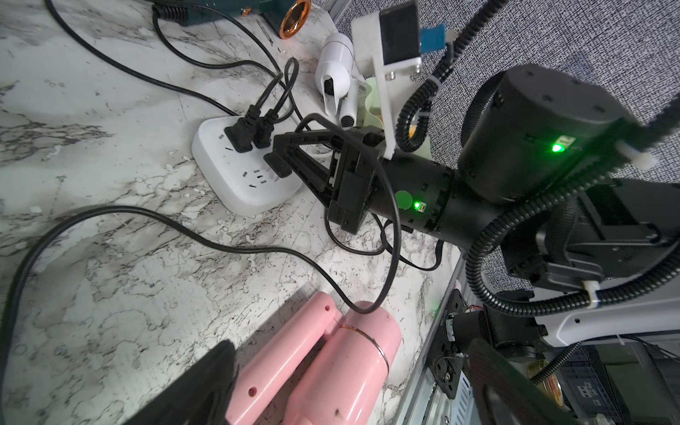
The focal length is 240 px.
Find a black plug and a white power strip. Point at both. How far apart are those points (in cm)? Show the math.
Black plug: at (265, 123), depth ≈ 24.7 cm
White power strip: at (249, 188), depth ≈ 23.4 cm
Offset across the image ≈ 6.6 cm
Depth offset = 24.7 − 23.4 = 1.3 cm
Straight-line distance = √(offset across the image² + depth offset²) = √(6.6² + 1.3²) = 6.7 cm
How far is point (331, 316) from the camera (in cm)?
23.7
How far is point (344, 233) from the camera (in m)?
0.345
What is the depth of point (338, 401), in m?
0.180
